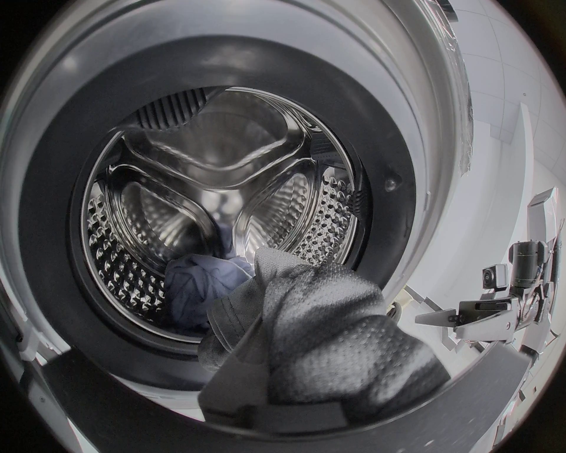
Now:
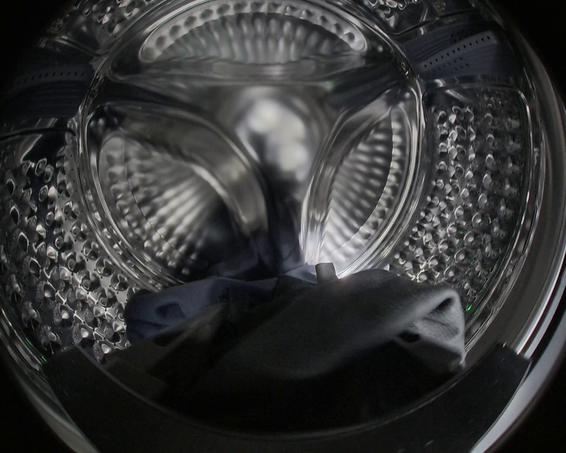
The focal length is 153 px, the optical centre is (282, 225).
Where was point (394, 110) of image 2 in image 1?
[294, 175]
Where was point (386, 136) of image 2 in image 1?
[290, 189]
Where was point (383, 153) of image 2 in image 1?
[283, 200]
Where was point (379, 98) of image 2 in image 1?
[278, 176]
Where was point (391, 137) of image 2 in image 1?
[291, 189]
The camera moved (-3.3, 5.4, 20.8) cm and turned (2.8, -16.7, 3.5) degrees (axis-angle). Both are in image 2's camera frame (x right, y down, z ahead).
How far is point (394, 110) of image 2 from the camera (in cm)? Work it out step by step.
Match in image 1: (294, 175)
Lens distortion: too large to triangulate
Depth by eye ~ 16.0 cm
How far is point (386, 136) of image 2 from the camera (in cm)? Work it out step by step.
Match in image 1: (290, 189)
Lens distortion: too large to triangulate
Depth by eye ~ 18.3 cm
